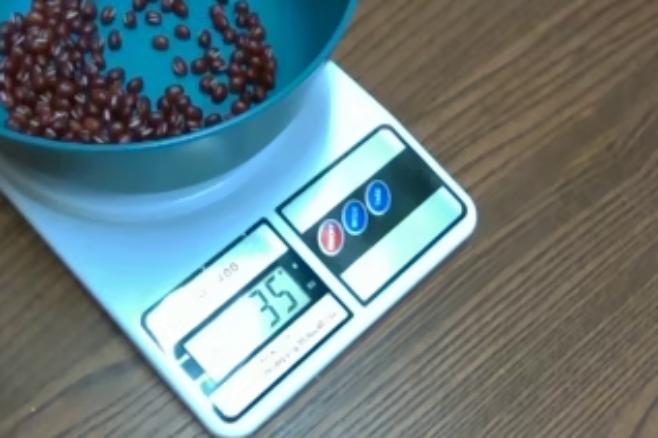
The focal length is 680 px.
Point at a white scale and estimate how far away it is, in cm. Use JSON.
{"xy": [245, 269], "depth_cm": 27.4}
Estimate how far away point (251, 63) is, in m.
0.282
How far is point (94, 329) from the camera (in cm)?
28.3
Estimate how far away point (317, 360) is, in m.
0.269
